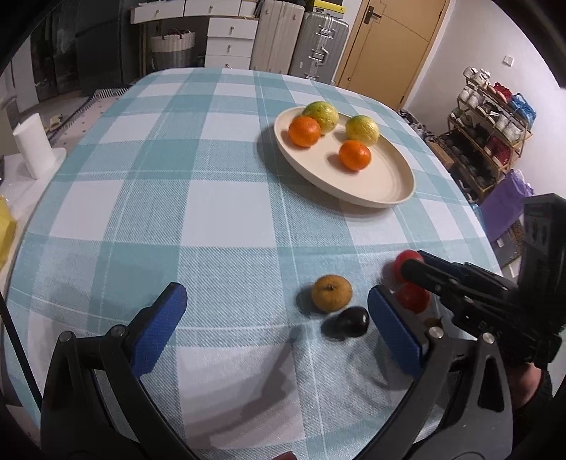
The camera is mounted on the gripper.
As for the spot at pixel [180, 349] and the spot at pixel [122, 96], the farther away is the spot at pixel [122, 96].
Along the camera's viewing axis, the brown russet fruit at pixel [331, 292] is 158 mm out.
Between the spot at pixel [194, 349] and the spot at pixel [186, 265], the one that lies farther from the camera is the spot at pixel [186, 265].
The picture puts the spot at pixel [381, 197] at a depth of 277 mm.
